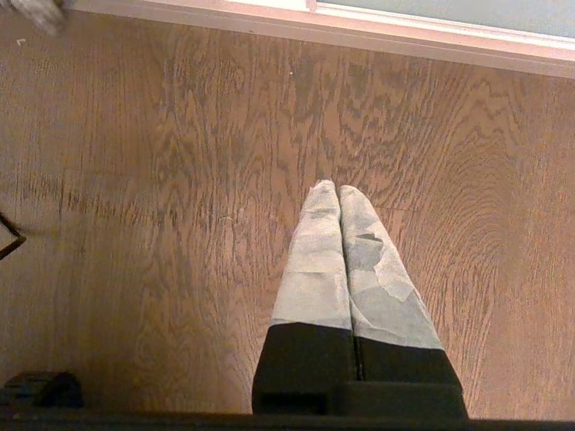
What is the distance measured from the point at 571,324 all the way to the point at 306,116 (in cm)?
54.3

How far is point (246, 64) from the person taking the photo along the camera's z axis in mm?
564

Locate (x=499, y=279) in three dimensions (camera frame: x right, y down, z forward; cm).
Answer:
(33.7, 10.2, 59.7)

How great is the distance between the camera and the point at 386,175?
0.578 m

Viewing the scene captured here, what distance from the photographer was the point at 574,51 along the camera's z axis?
0.477 meters

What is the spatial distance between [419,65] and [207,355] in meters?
0.546

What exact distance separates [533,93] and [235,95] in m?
0.449

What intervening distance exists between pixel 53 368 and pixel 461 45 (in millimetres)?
770

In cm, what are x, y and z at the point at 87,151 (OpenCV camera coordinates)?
(-29.7, -9.6, 58.0)

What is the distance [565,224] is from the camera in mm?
589

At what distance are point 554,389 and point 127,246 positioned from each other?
725 millimetres

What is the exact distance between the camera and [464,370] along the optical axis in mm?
611

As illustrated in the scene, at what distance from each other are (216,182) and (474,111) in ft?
1.322

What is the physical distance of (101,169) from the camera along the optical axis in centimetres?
58.1

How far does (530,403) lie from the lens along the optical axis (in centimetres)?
61.4

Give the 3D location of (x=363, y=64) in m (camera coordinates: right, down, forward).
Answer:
(0.112, -0.222, 0.562)

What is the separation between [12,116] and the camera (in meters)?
0.578

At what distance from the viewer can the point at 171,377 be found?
0.607 m
